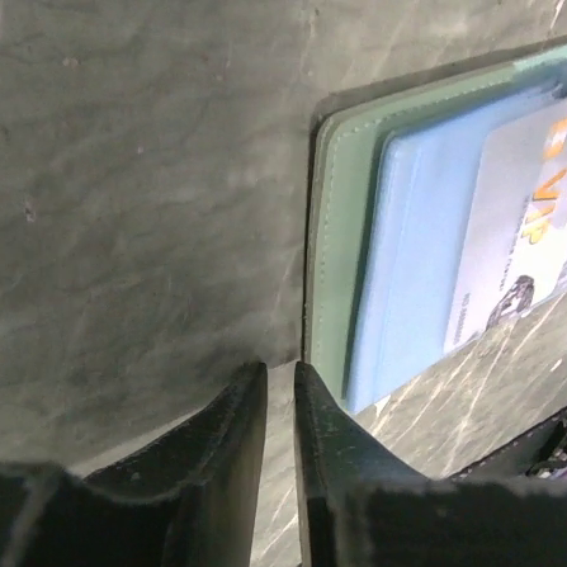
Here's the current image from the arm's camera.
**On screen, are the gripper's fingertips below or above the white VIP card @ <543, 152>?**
Below.

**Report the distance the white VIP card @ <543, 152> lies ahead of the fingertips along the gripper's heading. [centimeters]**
~4.6 centimeters.

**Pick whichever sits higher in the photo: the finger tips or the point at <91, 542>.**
The finger tips.

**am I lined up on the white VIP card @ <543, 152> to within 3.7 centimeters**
No.

